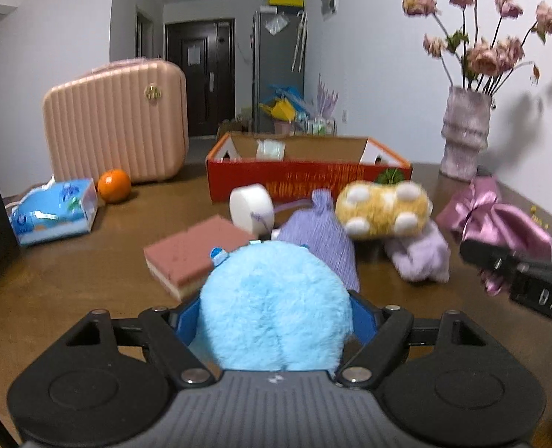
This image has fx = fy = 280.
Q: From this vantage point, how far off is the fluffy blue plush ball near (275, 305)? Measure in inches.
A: 4.5 in.
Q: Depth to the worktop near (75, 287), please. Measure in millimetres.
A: 240 mm.
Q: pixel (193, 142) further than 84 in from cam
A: Yes.
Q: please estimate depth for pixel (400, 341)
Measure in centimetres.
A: 7.5 cm.
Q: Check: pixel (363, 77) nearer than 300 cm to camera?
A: Yes.
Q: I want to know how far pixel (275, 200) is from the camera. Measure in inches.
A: 16.9 in.
